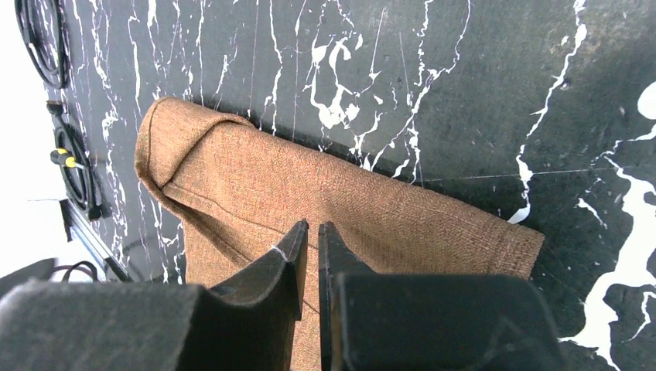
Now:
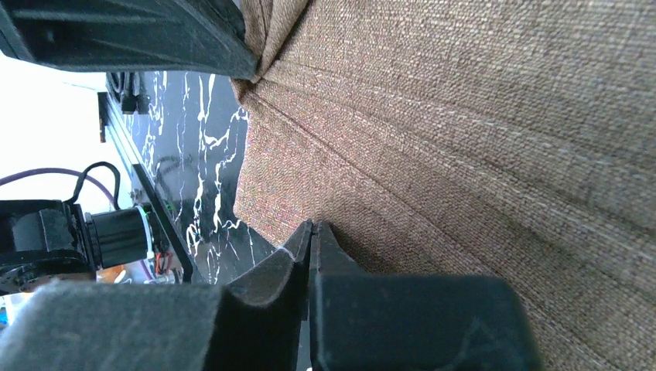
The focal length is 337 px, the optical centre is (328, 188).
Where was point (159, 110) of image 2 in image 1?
[122, 218]
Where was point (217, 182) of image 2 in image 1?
[177, 268]
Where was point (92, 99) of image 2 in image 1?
[54, 208]
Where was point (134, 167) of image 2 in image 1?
[106, 260]
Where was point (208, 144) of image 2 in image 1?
[165, 243]
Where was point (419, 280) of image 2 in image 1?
on the gripper
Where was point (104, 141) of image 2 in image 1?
[70, 240]
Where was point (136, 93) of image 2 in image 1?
[99, 204]
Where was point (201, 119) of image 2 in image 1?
[157, 226]
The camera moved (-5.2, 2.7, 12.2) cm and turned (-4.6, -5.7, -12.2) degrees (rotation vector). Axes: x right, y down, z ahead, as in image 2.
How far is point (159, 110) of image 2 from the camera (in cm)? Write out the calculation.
Match in image 1: (122, 218)
Lens distortion: small
With the camera's turn undone = (122, 218) rotated by (4.6, 5.7, 12.2) degrees = (166, 152)
Shift in y = 152 - 110 = 42 px
Pixels from centre = 152 - 188 = -36 px
Depth = (focal length * move down - pixels from centre * move ahead) / shift = (337 * 2.7 - (-36) * 12.2) / 42 = (909.9 - (-439.2)) / 42 = 1349.1 / 42 = 32.1 cm
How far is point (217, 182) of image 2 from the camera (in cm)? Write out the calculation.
Match in image 1: (177, 268)
Lens distortion: small
With the camera's turn undone = (177, 268) rotated by (4.6, 5.7, 12.2) degrees = (207, 209)
Shift in y = 209 - 182 = 27 px
Pixels from centre = 209 - 188 = 21 px
Depth = (focal length * move down - pixels from centre * move ahead) / shift = (337 * 2.7 - 21 * 12.2) / 27 = (909.9 - 256.2) / 27 = 653.7 / 27 = 24.2 cm
